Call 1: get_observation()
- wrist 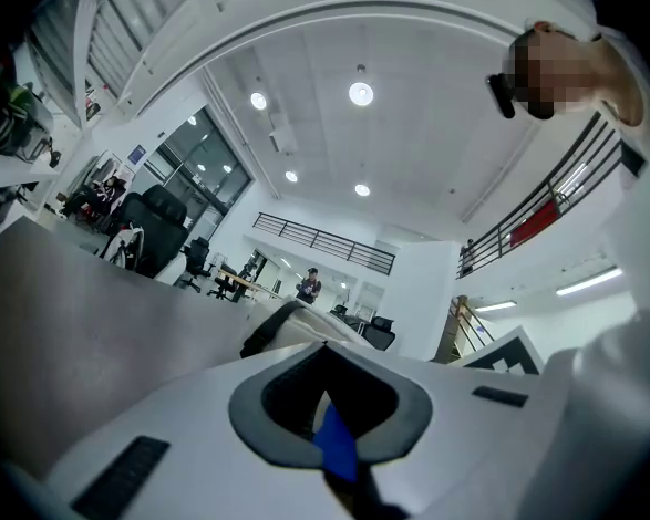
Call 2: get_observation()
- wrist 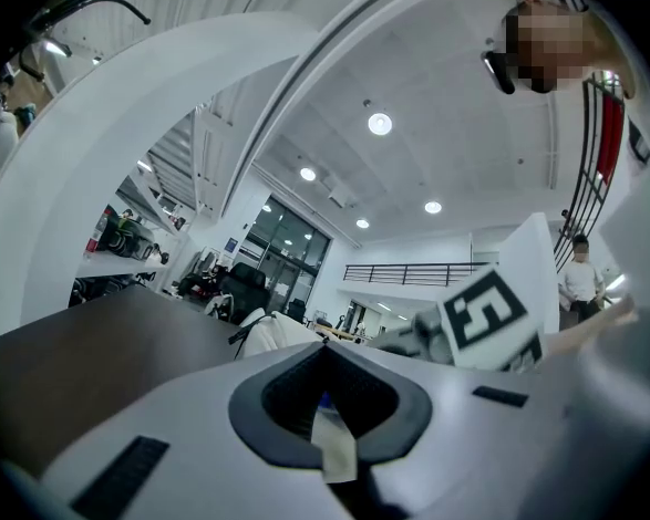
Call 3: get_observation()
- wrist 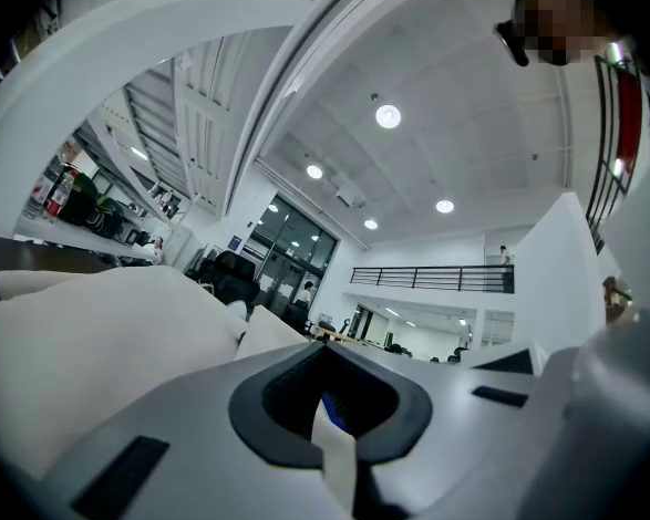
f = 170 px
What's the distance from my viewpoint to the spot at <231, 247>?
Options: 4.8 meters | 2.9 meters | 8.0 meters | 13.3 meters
4.8 meters
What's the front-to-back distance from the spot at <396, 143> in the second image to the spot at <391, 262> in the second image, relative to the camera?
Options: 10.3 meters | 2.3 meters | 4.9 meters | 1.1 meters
2.3 meters
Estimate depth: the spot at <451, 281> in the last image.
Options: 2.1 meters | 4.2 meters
4.2 meters
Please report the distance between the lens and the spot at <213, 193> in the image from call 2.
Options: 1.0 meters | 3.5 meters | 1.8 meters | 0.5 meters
3.5 meters
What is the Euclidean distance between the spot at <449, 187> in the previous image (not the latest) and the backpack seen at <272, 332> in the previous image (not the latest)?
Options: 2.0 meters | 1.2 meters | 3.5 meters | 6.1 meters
6.1 meters
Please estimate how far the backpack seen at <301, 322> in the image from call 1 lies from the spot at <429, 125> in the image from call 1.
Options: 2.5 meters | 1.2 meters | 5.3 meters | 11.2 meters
5.3 meters
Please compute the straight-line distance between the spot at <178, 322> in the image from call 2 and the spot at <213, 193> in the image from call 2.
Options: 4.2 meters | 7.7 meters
4.2 meters
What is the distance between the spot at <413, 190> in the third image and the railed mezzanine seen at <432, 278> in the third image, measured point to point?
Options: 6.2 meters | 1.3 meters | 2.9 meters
2.9 meters
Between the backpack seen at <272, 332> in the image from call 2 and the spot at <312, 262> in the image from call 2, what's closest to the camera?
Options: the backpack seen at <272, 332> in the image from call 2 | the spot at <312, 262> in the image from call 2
the backpack seen at <272, 332> in the image from call 2
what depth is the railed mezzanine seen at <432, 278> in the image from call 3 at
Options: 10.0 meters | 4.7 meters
4.7 meters
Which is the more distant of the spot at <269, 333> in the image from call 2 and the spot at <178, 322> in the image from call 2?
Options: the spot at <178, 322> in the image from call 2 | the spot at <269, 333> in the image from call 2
the spot at <178, 322> in the image from call 2
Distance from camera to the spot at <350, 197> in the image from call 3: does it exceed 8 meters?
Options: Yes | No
No
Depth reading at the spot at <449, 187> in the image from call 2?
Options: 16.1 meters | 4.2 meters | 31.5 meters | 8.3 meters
4.2 meters
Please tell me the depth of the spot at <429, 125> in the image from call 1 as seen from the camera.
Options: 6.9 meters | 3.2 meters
3.2 meters
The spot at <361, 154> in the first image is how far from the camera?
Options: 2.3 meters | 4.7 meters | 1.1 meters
4.7 meters
